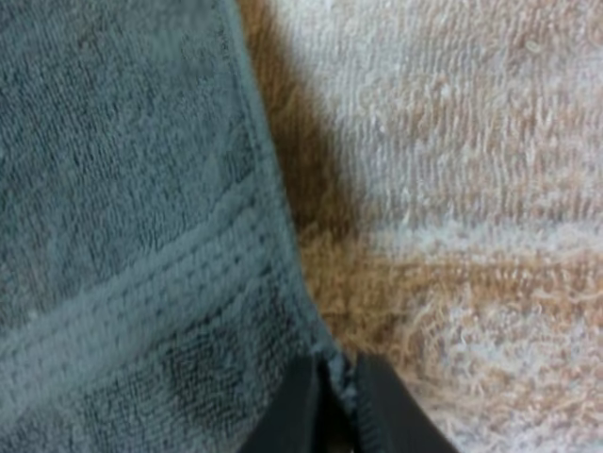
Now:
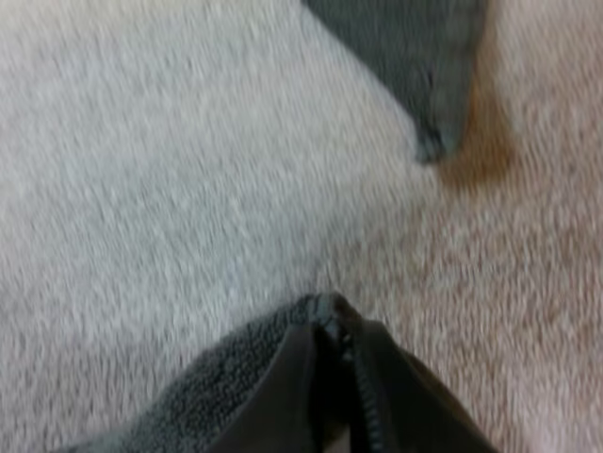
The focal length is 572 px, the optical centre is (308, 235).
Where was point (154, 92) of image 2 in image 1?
out of view
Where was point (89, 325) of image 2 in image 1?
out of view
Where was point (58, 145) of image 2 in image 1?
out of view
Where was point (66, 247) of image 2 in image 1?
out of view
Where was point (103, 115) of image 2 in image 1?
out of view
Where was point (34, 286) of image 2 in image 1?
out of view
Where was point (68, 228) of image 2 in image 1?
out of view
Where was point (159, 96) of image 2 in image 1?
out of view
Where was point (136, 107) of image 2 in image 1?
out of view
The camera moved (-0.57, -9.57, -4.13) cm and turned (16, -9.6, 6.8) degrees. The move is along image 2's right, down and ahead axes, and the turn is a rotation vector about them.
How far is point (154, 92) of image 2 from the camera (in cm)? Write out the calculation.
Same point in image 1: out of view, so can't triangulate
Depth ~ 28.2 cm
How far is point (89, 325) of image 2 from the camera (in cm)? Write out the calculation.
Same point in image 1: out of view, so can't triangulate
Depth ~ 28.1 cm
